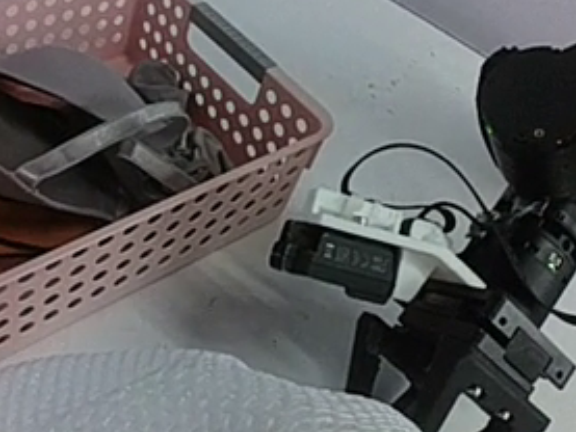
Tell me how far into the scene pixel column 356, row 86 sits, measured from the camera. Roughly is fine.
60 centimeters
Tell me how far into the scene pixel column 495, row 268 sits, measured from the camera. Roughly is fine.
33 centimeters
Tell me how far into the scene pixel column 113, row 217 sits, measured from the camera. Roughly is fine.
39 centimeters
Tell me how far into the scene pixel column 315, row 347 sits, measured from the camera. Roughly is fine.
41 centimeters
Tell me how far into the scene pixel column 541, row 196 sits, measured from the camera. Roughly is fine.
32 centimeters
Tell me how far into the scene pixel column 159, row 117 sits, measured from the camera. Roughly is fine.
36 centimeters
